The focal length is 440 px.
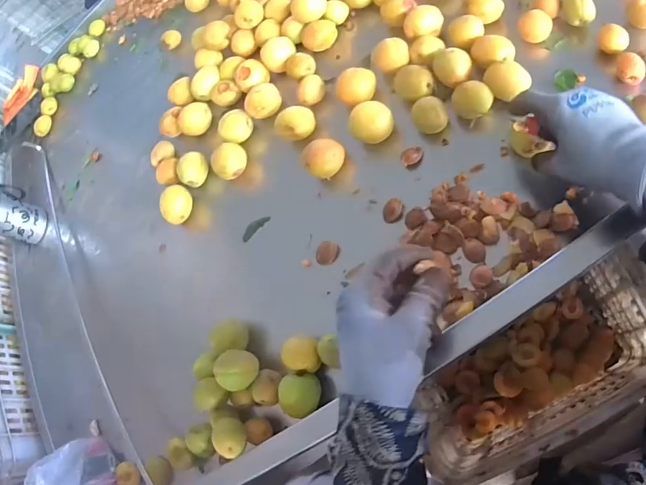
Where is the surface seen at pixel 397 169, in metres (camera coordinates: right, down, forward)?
(0.080, -0.080, 0.474)

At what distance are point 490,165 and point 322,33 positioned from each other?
280 millimetres

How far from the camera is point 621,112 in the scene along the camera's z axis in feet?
0.912

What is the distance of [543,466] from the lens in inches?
17.90

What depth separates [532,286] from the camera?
13.48 inches

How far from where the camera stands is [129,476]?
49.8cm

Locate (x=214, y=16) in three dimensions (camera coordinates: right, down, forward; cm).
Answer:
(-21.5, -41.7, 72.7)

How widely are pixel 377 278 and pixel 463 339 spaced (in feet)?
0.363

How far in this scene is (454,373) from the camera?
25.78 inches

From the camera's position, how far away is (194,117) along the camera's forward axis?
590 millimetres

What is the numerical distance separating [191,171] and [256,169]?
0.284 feet

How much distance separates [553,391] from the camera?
60.4cm

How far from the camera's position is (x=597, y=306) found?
669 mm

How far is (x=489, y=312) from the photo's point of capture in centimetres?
35.1

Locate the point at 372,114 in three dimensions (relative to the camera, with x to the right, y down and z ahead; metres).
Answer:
(0.051, -0.139, 0.463)
